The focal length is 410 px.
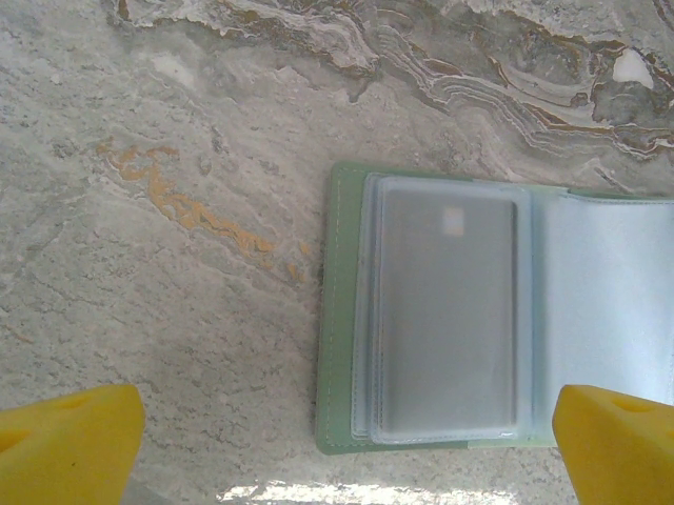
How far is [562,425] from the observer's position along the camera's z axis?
90 mm

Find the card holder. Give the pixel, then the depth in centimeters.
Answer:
(442, 317), 16.1 centimeters

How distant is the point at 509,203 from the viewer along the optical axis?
0.17m

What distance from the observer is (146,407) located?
0.14 meters

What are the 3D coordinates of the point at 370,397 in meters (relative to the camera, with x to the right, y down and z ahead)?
(0.010, 0.053, 0.153)

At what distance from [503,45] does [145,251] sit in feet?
0.56

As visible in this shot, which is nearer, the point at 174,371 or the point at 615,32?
the point at 174,371

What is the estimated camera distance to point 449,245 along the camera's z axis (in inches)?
6.48

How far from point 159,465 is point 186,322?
4.9cm

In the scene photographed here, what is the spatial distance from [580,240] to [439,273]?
6.6 cm

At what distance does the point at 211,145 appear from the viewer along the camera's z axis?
152 millimetres

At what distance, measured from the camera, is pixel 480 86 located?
0.17 meters

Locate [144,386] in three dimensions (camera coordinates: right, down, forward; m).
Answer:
(-0.067, 0.046, 0.140)

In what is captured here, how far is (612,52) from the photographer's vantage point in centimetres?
18.8

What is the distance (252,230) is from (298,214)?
0.02m

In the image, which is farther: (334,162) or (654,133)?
(654,133)

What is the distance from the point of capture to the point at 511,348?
165 mm

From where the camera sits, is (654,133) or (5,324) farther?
(654,133)
